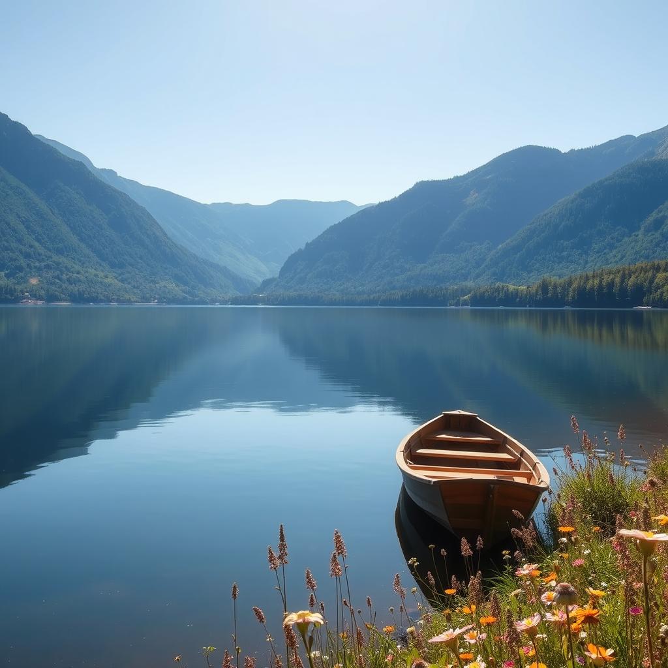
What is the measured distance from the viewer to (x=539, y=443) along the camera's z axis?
22125 millimetres

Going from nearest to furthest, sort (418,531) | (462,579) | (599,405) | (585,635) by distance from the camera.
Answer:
1. (585,635)
2. (462,579)
3. (418,531)
4. (599,405)

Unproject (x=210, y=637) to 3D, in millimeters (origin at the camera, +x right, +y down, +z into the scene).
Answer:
(-1911, 4694, 9508)

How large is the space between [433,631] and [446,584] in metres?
4.48

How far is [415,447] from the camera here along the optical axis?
1695cm

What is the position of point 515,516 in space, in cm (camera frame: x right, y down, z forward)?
(348, 349, 1177)

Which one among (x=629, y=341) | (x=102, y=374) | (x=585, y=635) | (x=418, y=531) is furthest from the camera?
(x=629, y=341)

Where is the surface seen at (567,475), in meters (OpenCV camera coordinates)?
(5.22, 3.18, 13.77)

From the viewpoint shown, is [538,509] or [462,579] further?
[538,509]

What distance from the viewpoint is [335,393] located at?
3656 centimetres

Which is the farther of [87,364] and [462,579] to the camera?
[87,364]

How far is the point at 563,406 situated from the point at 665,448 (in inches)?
543

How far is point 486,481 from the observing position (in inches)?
443

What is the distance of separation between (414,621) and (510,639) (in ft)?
20.6

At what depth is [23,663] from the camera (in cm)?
881

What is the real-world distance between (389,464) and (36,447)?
12.9 m

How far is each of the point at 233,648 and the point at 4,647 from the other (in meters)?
3.45

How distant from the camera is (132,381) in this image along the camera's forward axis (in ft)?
132

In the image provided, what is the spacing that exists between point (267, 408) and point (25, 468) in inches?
551

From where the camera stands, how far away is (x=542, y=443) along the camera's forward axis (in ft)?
72.2

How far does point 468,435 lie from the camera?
18.3 metres

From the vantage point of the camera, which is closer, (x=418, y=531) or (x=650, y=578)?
(x=650, y=578)

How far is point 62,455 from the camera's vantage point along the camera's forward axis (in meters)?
21.5
